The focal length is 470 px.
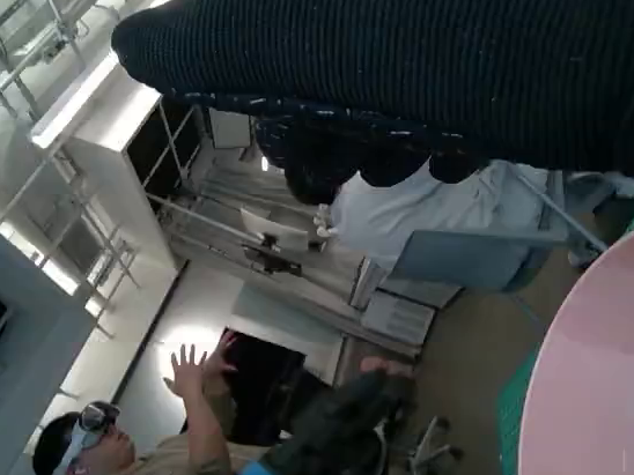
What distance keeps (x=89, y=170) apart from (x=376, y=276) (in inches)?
91.26

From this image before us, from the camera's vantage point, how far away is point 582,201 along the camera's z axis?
1.78 meters

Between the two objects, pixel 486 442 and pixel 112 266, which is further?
pixel 112 266

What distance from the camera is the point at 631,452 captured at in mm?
259

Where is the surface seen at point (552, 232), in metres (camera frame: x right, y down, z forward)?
(0.632, -0.013, 1.227)

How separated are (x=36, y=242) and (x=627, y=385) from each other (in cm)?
345.2

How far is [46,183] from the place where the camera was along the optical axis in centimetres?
300.2

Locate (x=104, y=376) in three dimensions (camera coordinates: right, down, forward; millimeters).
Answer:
(-1786, 1168, 3976)

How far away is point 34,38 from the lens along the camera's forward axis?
2619 millimetres

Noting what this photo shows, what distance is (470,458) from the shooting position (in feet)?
7.51

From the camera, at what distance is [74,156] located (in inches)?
123.63

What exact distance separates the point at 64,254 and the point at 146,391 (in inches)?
52.87

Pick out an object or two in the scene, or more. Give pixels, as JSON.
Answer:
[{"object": "person", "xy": [135, 462]}]

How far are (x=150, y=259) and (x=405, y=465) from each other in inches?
113.69

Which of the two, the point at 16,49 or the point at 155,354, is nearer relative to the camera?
the point at 16,49

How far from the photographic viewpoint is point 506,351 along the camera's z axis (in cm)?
232.2

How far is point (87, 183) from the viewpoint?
11.021ft
